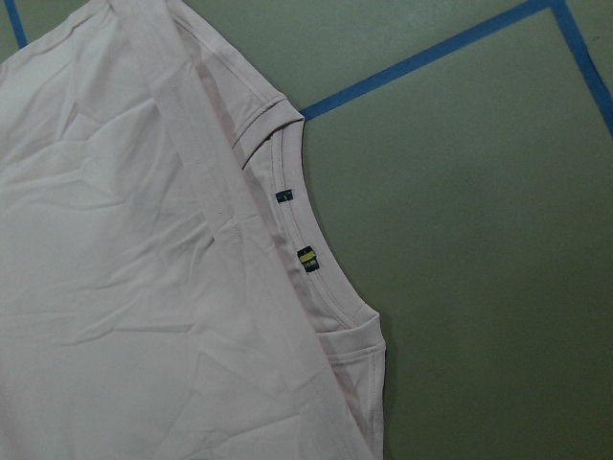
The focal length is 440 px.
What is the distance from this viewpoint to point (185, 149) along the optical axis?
34.8cm

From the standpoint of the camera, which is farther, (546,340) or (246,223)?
(246,223)

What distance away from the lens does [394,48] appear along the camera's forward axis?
0.32m

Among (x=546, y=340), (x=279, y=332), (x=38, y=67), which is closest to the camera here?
(x=546, y=340)

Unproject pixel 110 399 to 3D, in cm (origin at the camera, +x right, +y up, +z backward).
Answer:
(-16.1, -14.0, -36.2)

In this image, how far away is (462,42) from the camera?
1.003 ft

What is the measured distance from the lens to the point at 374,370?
0.31 m

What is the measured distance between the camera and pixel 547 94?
29.2 cm

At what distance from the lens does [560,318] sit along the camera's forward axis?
286 millimetres

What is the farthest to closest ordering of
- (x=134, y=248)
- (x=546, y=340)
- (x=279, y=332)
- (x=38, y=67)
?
(x=38, y=67) → (x=134, y=248) → (x=279, y=332) → (x=546, y=340)

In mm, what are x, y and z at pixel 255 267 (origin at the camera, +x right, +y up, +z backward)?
(-39, -29, -330)

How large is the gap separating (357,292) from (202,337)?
12.6 cm

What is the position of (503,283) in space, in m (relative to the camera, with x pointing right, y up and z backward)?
(0.130, -0.036, -0.295)

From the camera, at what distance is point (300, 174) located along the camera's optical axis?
1.079 ft

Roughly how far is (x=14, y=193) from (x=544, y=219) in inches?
16.84

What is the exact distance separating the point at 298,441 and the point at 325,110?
0.798 ft

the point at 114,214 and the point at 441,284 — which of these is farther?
the point at 114,214

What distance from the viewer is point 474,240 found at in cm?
30.0

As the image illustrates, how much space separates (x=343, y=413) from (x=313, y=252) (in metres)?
0.12

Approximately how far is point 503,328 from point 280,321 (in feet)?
0.50

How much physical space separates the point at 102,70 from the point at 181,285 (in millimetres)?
195

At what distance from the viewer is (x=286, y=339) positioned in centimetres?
32.3

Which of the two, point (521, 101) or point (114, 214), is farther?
point (114, 214)
